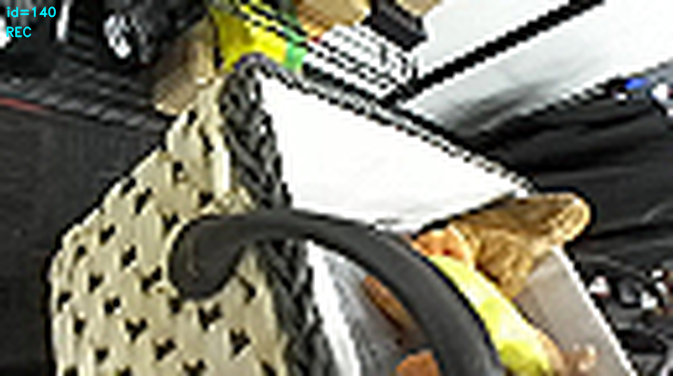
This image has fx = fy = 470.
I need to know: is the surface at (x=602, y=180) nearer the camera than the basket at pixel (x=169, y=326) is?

no

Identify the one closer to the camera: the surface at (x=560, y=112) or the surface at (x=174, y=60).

surface at (x=174, y=60)

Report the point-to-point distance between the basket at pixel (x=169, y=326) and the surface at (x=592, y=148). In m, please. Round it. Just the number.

1.6

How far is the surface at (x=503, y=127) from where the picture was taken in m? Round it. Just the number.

1.7

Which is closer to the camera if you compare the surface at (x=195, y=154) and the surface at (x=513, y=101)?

surface at (x=195, y=154)

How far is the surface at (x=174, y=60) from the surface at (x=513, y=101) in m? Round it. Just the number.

1.4

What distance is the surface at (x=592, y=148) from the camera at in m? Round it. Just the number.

1.5

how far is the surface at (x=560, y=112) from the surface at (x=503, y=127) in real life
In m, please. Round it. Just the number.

0.2

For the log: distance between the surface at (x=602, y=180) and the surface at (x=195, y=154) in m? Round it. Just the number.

1.5

